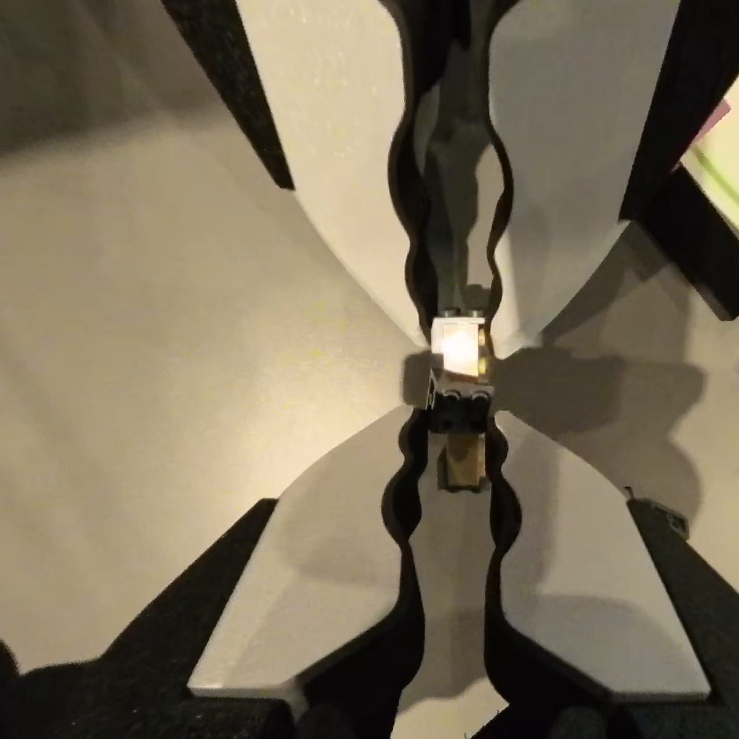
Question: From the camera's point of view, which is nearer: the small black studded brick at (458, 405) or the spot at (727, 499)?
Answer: the small black studded brick at (458, 405)

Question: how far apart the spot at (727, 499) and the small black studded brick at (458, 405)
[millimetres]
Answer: 116 mm

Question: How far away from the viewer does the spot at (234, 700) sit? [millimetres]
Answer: 59 mm

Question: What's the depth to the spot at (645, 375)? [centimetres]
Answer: 16 cm

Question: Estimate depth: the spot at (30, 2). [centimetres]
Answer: 19 cm

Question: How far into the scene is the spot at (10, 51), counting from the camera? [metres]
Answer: 0.19 m

